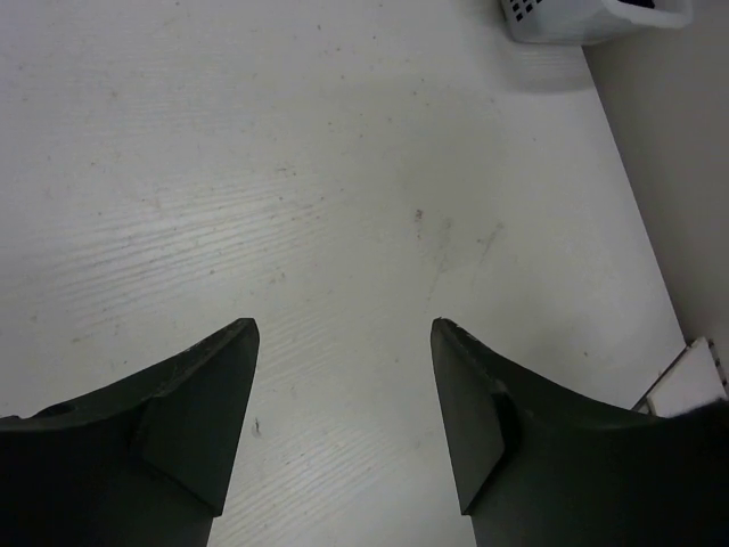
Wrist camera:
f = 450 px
The spot at (637, 120) from the spot at (619, 58), distance in inches? Digits only. Answer: 3.3
In terms of distance from the camera, does the spot at (619, 328) exceed the spot at (619, 58)? Write 1 for yes and 0 for no. Answer: 0
Is the camera more than 20 inches away from the spot at (88, 130)? Write 1 for yes and 0 for no. Answer: 0
Depth of the spot at (155, 264) from the viewer in inches? Digits only. Answer: 9.4
